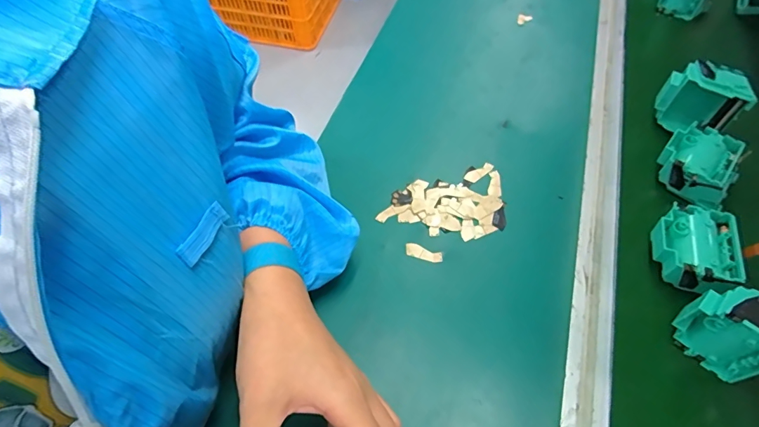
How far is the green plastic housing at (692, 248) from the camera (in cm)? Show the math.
Opposite edges: (650, 248), (741, 248)
Physical size: about 8.5 cm
Apparent size = 741 - 650 = 91 px
Focal length: about 420 px
Distance from the camera = focal length * physical size / apparent size = 420 * 8.5 / 91 = 39.2 cm
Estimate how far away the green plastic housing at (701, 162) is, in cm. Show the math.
Opposite edges: (665, 146), (735, 181)
Physical size: about 8.4 cm
Apparent size = sqrt((735 - 665)^2 + (181 - 146)^2) = 78 px
Distance from the camera = focal length * physical size / apparent size = 420 * 8.4 / 78 = 45.2 cm
